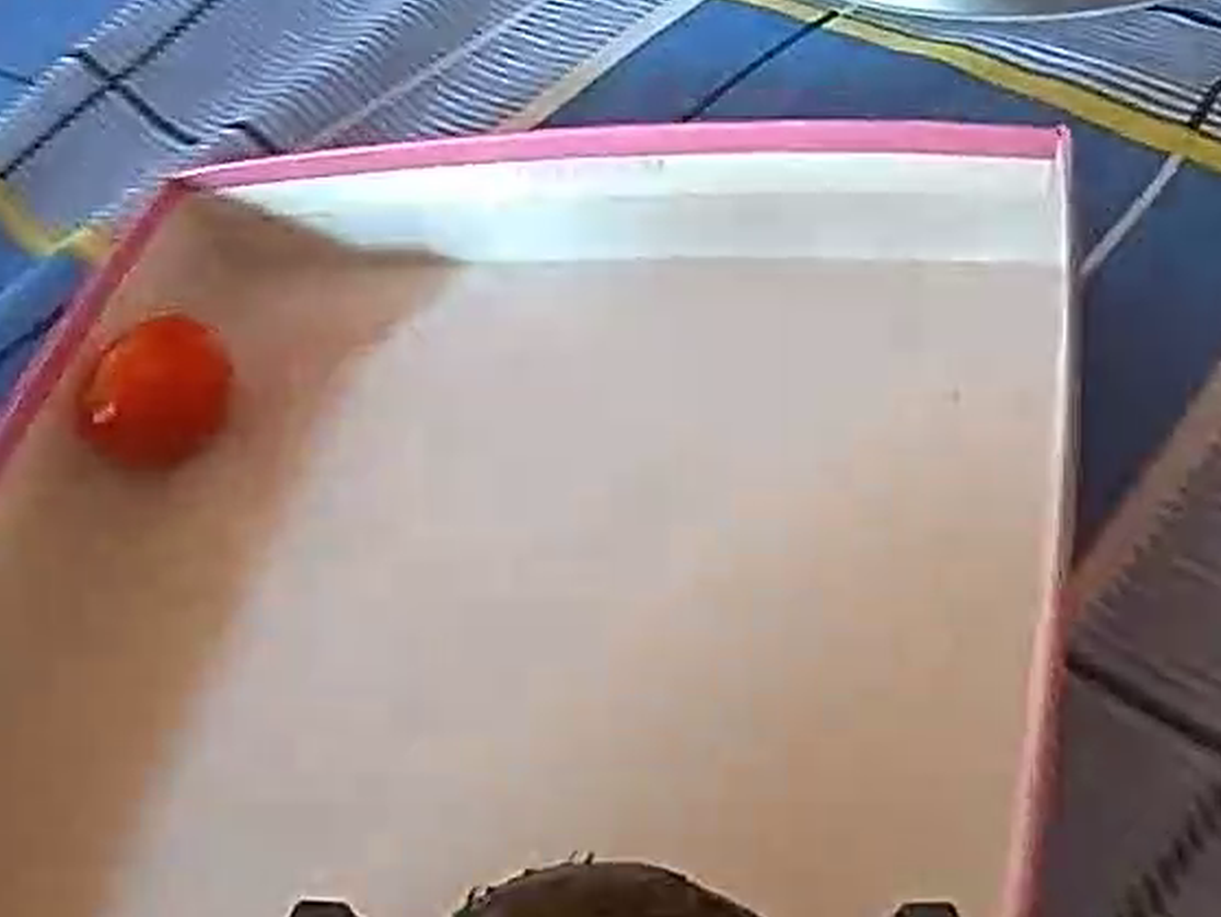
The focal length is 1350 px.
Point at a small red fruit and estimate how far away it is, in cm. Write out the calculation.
Location: (156, 384)
Opposite edges: (123, 469), (193, 318)
Span in the image = √((193 − 123)² + (469 − 318)²) = 166 px
Real span ≈ 3.2 cm
Distance from the camera = focal length × real span ÷ span in the image = 1350 × 3.2 ÷ 166 = 26.0 cm
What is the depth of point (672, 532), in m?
0.215
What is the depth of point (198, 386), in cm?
24.8
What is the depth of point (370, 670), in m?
0.215
